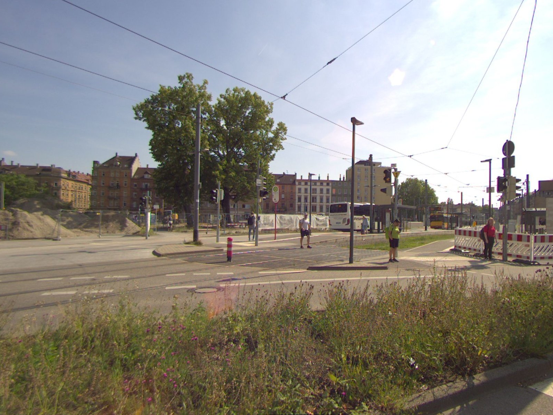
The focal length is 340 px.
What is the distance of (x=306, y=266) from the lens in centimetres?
1033

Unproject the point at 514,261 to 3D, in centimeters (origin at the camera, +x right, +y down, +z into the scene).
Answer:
(865, 189, 1181)

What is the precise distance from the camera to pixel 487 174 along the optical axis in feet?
59.6

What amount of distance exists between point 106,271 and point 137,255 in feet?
12.5

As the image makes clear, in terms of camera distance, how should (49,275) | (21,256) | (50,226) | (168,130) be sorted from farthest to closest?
(168,130), (50,226), (21,256), (49,275)

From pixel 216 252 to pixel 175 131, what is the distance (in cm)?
3343

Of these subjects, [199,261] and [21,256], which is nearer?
[199,261]

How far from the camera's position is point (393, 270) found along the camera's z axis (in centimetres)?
950

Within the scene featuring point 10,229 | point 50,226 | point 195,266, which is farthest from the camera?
point 50,226

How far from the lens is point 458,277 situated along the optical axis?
8.10 m

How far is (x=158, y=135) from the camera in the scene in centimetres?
4489

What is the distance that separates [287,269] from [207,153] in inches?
1603

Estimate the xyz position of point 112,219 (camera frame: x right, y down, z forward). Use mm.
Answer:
(-17174, 1250, 37004)

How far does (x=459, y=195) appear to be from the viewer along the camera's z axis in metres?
64.8

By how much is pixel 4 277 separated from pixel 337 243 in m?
14.7

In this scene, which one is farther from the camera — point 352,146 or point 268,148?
point 268,148

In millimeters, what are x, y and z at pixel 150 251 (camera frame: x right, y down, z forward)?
(-5107, 1742, 14217)

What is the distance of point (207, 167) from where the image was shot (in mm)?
47672

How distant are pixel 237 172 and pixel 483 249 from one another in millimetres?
40226

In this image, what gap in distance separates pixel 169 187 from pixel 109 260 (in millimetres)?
37097

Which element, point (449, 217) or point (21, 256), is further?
point (449, 217)

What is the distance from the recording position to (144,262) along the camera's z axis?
36.8 feet

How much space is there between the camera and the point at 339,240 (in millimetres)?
22209
